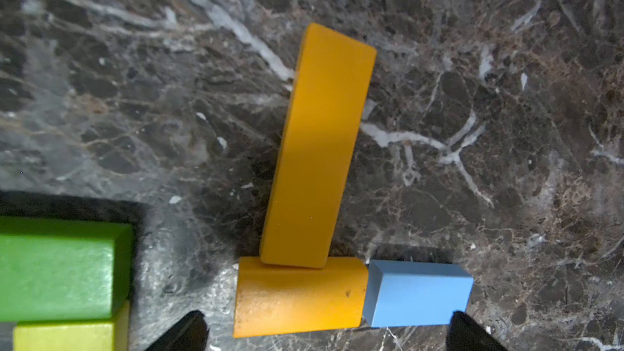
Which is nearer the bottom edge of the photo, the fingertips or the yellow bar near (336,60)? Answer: The fingertips
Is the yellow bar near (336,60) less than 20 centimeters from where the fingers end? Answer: Yes
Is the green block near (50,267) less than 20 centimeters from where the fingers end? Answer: Yes
